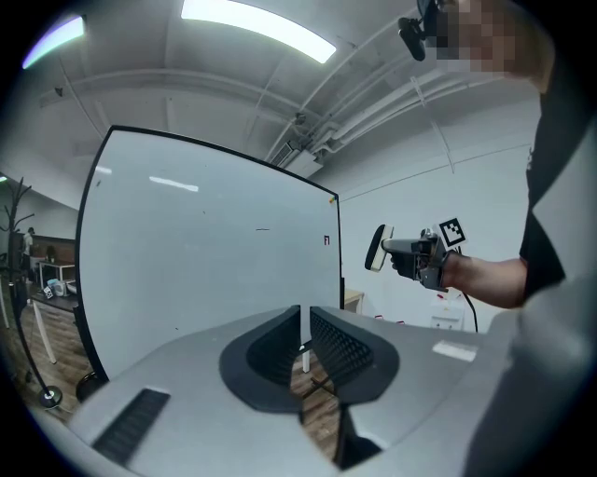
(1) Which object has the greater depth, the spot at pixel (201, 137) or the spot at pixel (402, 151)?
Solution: The spot at pixel (201, 137).
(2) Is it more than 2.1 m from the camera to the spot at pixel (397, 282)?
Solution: No.
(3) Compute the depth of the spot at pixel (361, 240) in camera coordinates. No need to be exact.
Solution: 1.9 m.
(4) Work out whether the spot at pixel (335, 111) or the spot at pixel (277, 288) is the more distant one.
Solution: The spot at pixel (335, 111).
